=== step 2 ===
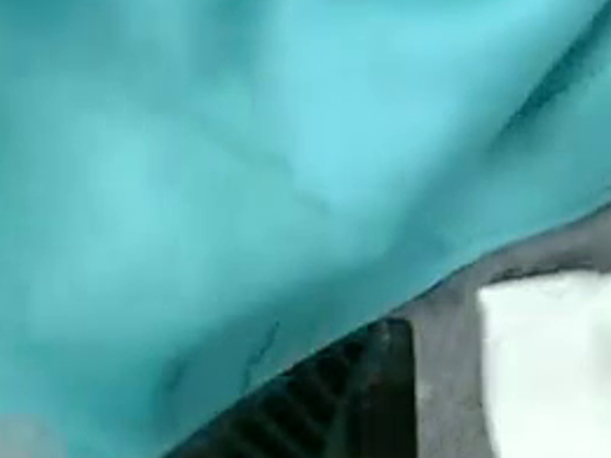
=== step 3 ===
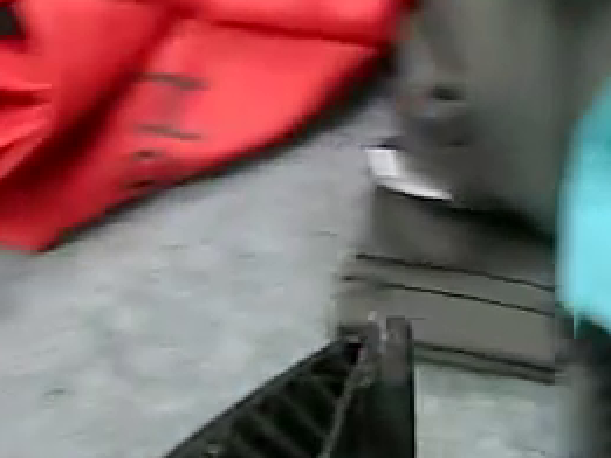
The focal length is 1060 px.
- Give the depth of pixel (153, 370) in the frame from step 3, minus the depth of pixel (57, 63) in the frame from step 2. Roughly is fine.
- 12 cm.
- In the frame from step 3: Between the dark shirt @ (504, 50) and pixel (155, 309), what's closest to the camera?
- The dark shirt @ (504, 50).
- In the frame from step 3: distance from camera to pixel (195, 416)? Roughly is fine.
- Roughly 25 cm.
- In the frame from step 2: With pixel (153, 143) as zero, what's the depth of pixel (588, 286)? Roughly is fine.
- Roughly 3 cm.
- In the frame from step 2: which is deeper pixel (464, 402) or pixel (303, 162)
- Pixel (464, 402).
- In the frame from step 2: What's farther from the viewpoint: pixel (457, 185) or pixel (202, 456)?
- Pixel (457, 185).
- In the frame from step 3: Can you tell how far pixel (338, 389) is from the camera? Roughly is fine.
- Roughly 12 cm.
